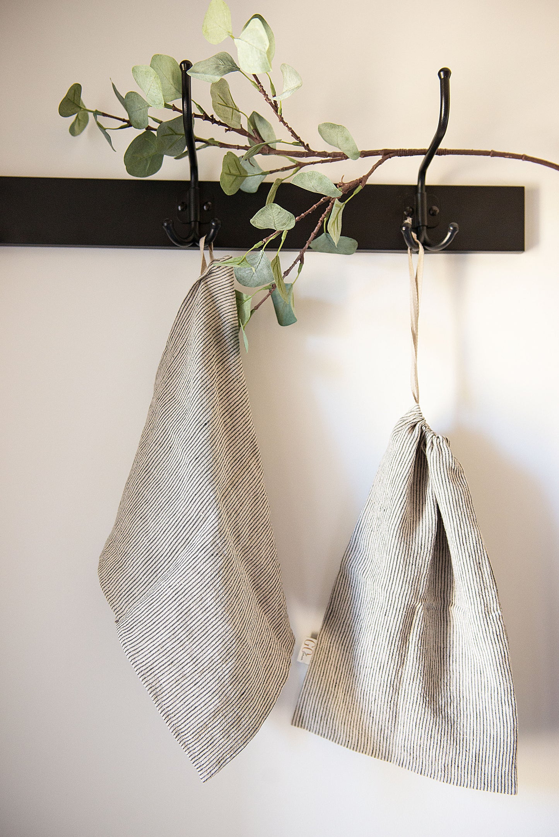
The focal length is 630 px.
How far away does the black metal double hook at (194, 176) sit from the point where this was shot? A rough figure will do.
Approx. 0.59 m
depth from camera for the hanging fabric loop at (416, 307)
A rough figure will do.
Approx. 0.60 m
How far from the camera would you say pixel (276, 360) is? A rough figure will do.
Approx. 0.65 m
How far is pixel (23, 313) from where the picture was taken? A rough figure will do.
Approx. 0.65 m
Does pixel (257, 559) fall at a range of less than 0.3 m from the camera?
Nope
distance camera pixel (426, 674)
A rough figure will do.
Approx. 0.58 m
